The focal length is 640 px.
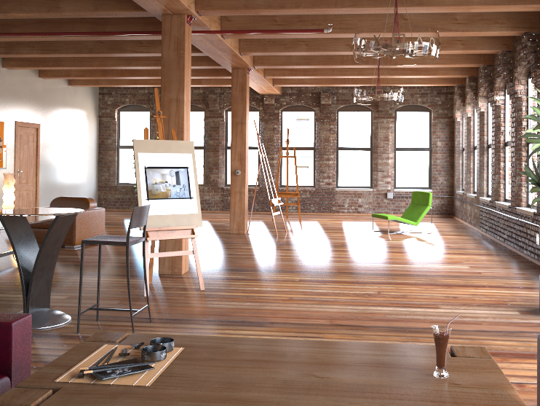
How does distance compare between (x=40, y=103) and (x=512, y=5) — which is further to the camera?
(x=40, y=103)

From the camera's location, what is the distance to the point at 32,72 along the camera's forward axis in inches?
538

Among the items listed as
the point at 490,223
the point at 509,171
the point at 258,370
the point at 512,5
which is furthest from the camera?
the point at 490,223

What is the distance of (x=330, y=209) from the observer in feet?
54.7

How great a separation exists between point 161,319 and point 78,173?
11.4 meters

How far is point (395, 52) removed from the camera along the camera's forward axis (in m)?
5.56

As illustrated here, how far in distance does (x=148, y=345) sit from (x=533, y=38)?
745 cm

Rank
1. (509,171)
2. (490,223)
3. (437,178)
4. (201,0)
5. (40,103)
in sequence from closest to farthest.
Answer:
1. (201,0)
2. (509,171)
3. (490,223)
4. (40,103)
5. (437,178)

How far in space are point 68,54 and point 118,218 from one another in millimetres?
5204

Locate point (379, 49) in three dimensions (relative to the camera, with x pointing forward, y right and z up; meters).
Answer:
(5.60, 0.97, 1.36)

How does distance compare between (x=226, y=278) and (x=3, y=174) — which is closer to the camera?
(x=226, y=278)

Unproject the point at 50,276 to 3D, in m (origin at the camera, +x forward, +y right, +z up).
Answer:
(5.58, -1.86, -0.62)

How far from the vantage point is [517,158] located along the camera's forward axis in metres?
9.92

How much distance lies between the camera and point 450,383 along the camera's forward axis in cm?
237

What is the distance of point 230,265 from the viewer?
8.43 m

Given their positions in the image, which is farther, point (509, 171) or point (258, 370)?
point (509, 171)

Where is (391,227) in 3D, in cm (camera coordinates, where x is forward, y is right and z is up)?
(1347, 254, -51)

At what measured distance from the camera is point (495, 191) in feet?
37.4

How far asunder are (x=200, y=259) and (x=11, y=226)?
3.85 metres

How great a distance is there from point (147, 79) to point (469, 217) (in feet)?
26.3

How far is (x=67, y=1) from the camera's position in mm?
7695

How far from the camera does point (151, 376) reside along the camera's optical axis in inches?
95.6

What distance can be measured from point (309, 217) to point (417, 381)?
13400 millimetres
